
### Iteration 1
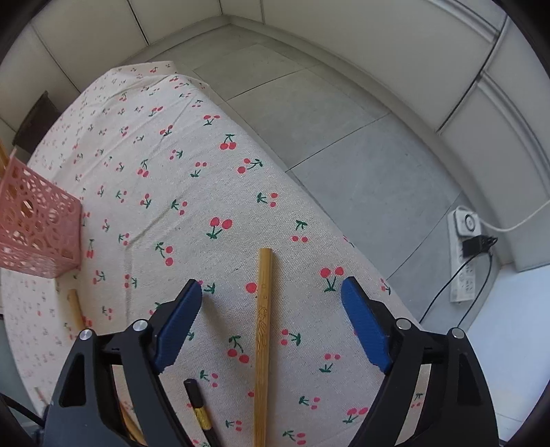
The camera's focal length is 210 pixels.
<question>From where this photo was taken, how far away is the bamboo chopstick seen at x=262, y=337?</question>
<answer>0.108 m</answer>
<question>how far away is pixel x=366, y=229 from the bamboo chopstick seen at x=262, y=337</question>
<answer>0.344 m</answer>
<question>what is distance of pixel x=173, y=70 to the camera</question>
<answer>0.271 m</answer>

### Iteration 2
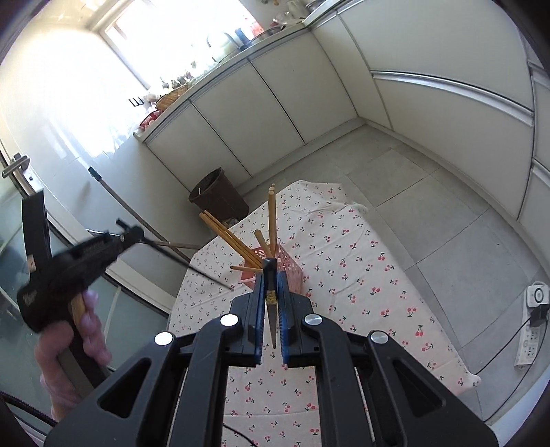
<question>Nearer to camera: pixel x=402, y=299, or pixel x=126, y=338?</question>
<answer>pixel x=402, y=299</answer>
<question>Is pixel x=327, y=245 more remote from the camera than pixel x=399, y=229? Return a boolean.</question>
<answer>false</answer>
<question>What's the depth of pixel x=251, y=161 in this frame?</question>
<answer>1.277 m</answer>
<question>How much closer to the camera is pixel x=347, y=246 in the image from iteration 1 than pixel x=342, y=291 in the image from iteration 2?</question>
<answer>0.223 m</answer>
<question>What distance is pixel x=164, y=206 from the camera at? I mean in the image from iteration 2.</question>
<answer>1.045 m</answer>
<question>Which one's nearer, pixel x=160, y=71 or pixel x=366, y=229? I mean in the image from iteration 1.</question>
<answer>pixel x=160, y=71</answer>
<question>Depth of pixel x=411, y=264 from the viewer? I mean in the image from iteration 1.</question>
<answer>0.362 m</answer>
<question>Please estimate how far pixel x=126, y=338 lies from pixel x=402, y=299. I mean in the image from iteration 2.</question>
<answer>0.660 m</answer>
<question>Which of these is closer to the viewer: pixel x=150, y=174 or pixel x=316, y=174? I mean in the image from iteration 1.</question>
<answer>pixel x=150, y=174</answer>
